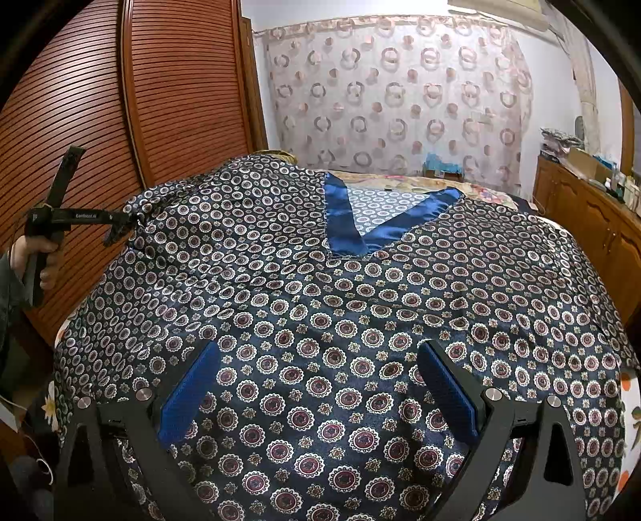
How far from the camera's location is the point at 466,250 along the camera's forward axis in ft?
0.770

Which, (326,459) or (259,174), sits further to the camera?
(259,174)

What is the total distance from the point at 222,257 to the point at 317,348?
16.6 centimetres

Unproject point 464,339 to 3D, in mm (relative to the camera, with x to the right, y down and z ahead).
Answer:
(103, 47, 150)

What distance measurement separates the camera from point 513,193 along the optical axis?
1575 millimetres

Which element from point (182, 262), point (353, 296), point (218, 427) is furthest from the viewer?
point (182, 262)

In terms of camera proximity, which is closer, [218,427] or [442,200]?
[218,427]

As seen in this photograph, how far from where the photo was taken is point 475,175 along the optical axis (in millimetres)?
1661

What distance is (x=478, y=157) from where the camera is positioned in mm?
1567

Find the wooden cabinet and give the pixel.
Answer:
(593, 208)

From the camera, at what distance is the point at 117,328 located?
19.1 centimetres

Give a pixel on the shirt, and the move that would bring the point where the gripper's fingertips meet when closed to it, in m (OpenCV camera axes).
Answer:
(360, 304), offset (0.032, -0.012, 0.062)

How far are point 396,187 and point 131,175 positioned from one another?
4.032ft

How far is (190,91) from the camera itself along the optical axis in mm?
766

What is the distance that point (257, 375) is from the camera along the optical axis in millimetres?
149

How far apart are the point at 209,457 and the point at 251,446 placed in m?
0.028

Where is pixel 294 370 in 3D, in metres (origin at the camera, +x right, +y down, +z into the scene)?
(-0.015, 0.062, 0.151)

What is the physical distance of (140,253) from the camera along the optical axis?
242 mm

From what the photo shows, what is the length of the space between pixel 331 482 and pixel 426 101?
7.259 ft
